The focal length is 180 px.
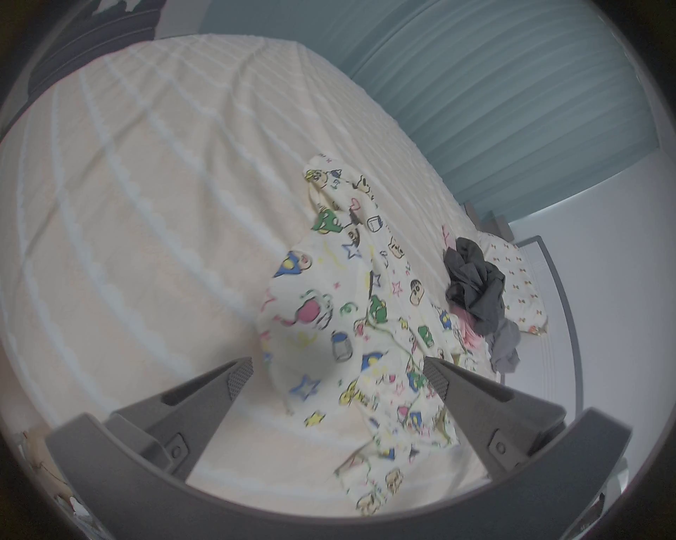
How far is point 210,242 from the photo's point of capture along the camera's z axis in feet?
0.528

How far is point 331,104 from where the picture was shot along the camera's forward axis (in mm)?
427

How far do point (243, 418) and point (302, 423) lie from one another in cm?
6.4

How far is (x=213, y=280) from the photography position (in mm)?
155

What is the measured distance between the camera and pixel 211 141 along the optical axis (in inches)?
7.17

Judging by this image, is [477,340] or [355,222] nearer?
[355,222]

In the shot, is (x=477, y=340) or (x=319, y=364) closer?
(x=319, y=364)

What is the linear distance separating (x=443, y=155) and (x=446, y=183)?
23.6cm

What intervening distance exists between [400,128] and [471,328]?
3.320 ft

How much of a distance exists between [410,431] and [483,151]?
1.585 meters

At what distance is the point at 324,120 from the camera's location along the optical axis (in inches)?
14.23

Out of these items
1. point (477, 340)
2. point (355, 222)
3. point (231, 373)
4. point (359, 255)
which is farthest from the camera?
point (477, 340)

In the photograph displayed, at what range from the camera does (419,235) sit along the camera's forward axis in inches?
17.61

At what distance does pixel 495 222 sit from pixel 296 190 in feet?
5.562

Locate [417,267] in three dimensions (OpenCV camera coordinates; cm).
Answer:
(18.0, -0.5, 38.6)

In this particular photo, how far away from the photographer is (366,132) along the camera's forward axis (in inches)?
19.39

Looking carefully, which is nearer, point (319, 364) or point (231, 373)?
point (231, 373)

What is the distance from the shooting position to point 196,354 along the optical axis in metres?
0.126

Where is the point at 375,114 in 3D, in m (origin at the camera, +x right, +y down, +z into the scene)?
(0.171, -0.687, 0.644)

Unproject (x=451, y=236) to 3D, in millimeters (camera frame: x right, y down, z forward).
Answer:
(434, -126, 617)

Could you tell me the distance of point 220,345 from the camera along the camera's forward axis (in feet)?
0.462

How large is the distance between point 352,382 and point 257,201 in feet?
0.782

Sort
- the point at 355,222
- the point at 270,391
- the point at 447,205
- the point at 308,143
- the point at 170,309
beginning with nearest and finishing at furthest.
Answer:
the point at 170,309 → the point at 270,391 → the point at 355,222 → the point at 308,143 → the point at 447,205
